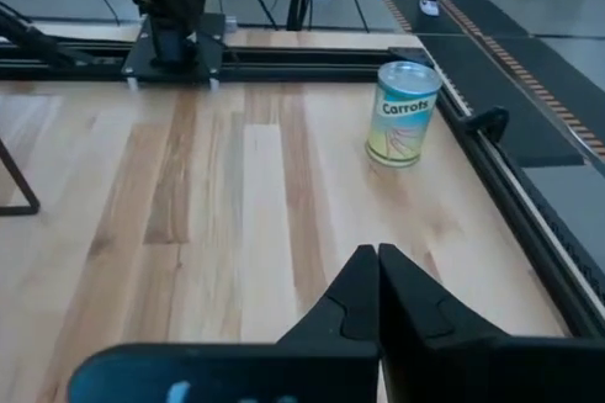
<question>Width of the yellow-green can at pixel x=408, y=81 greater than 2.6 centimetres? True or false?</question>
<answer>True</answer>
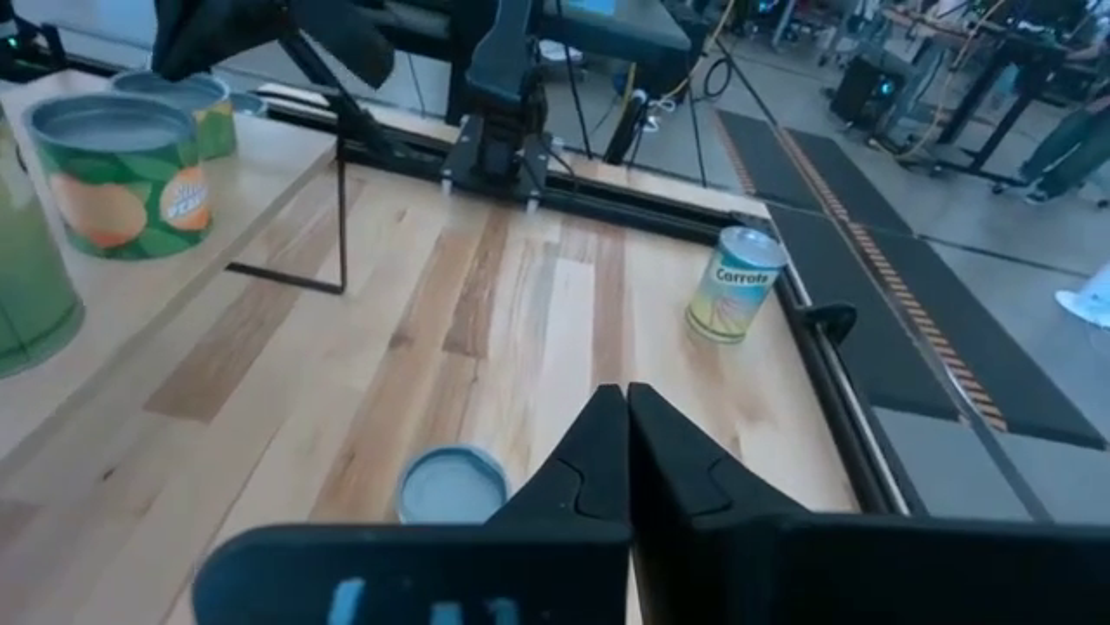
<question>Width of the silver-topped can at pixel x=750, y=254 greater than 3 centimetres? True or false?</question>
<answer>True</answer>
